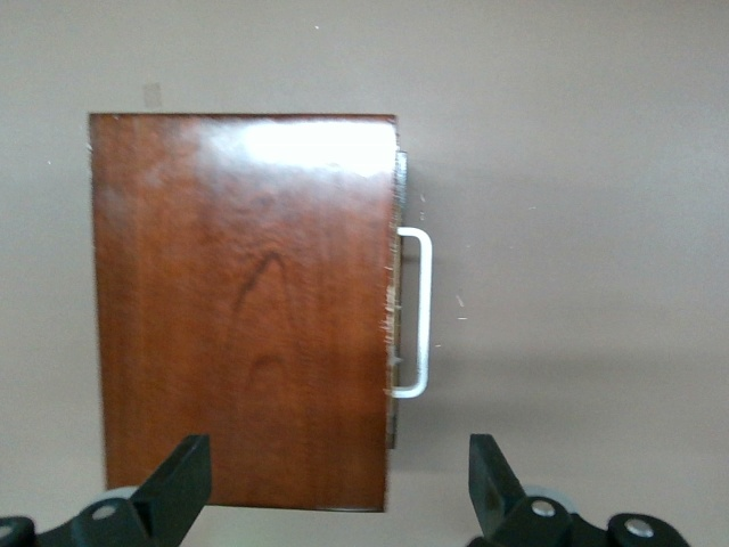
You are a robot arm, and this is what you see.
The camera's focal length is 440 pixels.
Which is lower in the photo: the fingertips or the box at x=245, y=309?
The fingertips.
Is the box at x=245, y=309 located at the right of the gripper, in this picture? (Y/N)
N.
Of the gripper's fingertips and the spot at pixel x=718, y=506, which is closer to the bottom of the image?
The spot at pixel x=718, y=506.
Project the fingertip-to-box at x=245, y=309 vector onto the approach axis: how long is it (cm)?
21.3
